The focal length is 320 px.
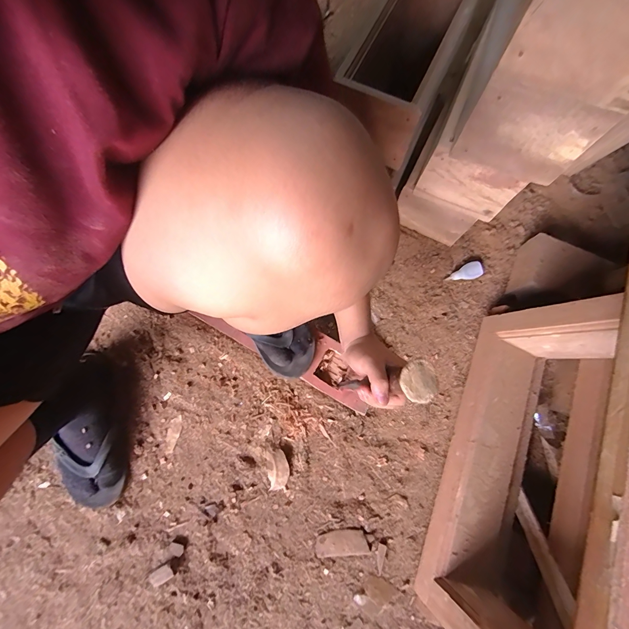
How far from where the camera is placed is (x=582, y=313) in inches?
17.22

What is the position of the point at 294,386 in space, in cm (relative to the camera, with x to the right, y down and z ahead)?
(-4.0, 14.2, 62.8)

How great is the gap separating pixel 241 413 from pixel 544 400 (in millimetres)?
590

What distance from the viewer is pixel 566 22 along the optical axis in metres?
0.279

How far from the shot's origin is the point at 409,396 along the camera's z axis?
33.4 centimetres

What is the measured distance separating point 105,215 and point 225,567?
61.5 centimetres

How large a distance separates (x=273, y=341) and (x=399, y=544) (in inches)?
16.63

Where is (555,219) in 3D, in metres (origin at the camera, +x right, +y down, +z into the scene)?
(0.524, -0.207, 0.686)

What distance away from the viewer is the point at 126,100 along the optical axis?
15.5cm

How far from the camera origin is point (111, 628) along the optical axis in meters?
0.524

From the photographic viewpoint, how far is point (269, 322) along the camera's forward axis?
0.241m

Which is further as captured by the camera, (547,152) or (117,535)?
(117,535)

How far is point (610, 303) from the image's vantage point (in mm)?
403

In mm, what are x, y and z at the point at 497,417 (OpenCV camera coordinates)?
(318, 179, 549)

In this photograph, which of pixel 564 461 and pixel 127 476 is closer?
pixel 564 461

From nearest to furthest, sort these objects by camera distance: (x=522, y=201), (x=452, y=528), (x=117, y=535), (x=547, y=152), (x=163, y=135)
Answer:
(x=163, y=135)
(x=547, y=152)
(x=452, y=528)
(x=117, y=535)
(x=522, y=201)

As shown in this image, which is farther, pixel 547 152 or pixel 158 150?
pixel 547 152

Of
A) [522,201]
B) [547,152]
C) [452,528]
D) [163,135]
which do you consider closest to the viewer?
[163,135]

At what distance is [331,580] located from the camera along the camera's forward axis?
54.1 cm

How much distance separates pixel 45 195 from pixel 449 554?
0.651 meters

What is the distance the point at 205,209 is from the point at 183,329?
0.526 meters

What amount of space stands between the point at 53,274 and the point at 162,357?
0.457 m

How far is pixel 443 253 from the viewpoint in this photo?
27.46 inches
